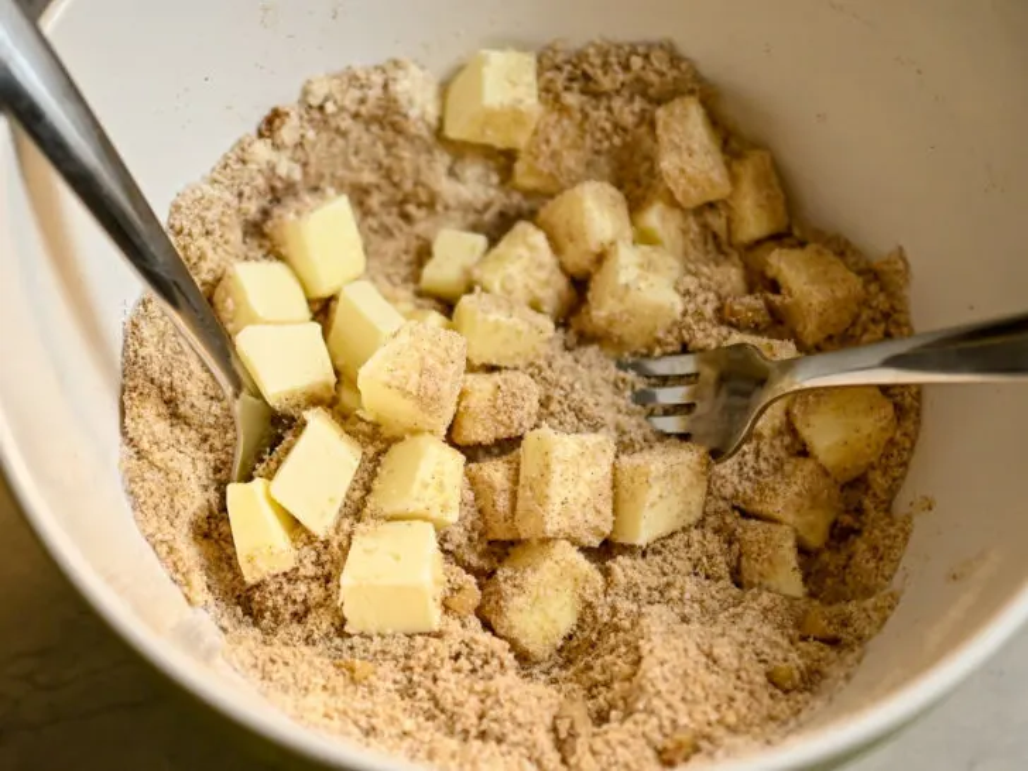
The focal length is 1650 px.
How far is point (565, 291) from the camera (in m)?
0.325
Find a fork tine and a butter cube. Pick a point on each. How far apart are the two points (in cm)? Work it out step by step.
Fork tine: at (662, 365), depth ≈ 31.1 cm
Butter cube: at (317, 473), depth ≈ 28.6 cm
Offset across the image ≈ 6.5 cm
Depth offset = 31.1 - 28.6 = 2.5 cm
Straight-line distance = sqrt(offset across the image^2 + depth offset^2) = sqrt(6.5^2 + 2.5^2) = 7.0 cm
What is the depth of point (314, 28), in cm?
30.9
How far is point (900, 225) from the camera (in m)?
0.306
